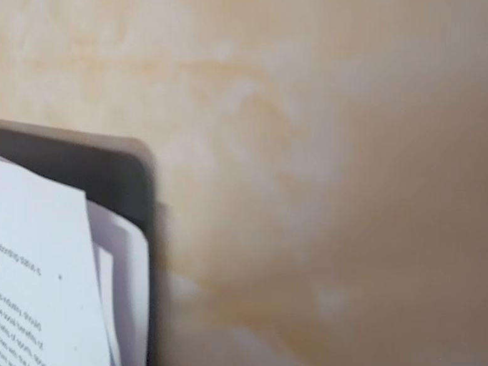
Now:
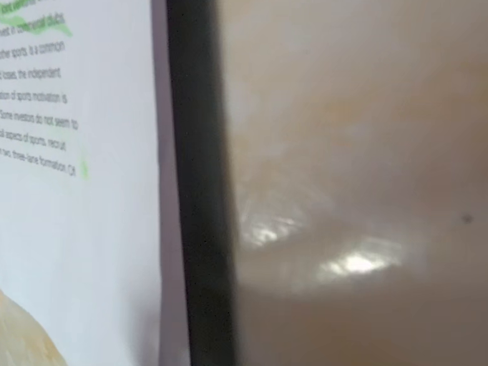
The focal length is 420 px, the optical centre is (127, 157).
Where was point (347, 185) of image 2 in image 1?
out of view
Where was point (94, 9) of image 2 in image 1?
out of view
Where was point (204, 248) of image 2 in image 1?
out of view
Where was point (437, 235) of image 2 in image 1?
out of view
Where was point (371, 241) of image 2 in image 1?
out of view
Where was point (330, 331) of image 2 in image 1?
out of view
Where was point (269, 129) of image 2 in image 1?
out of view
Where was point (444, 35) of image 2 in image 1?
out of view
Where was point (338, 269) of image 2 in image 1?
out of view
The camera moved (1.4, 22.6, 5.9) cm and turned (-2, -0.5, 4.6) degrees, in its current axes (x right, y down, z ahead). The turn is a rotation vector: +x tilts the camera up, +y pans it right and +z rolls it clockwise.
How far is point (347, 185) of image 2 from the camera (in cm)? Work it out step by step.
Match in image 1: out of view, so can't triangulate
Estimated depth ~ 7.0 cm
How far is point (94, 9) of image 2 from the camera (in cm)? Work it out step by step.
Match in image 1: out of view, so can't triangulate
Estimated depth ~ 9.2 cm
